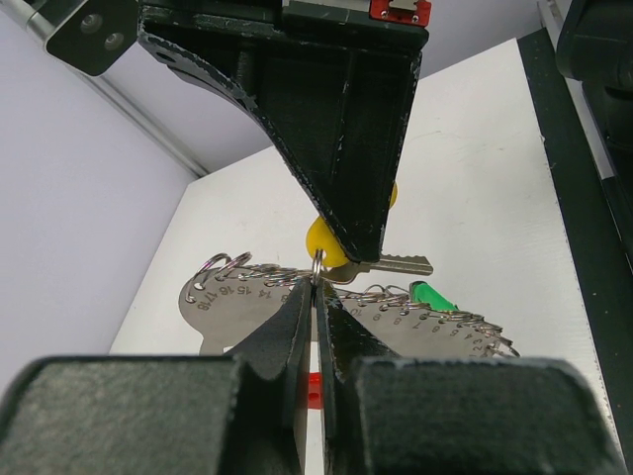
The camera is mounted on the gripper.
Question: Looking at this photo, what's the depth of the spot at (298, 15)? Use a full sentence.
Answer: As far as I can tell, the spot at (298, 15) is 12.3 cm from the camera.

Question: Can you measure the spot at (432, 205) to the spot at (138, 279)? Use a full sentence.
Answer: The distance from the spot at (432, 205) to the spot at (138, 279) is 56.8 cm.

Question: Which is closer to the camera if you compare the spot at (432, 205) and the spot at (364, 145)? Use a full sentence.
Answer: The spot at (432, 205) and the spot at (364, 145) differ in depth, and the closer of them is the spot at (364, 145).

Question: Along the viewing direction, how far away is the spot at (262, 273)? Use a full sentence.
Answer: From the lens, the spot at (262, 273) is about 14.2 cm away.

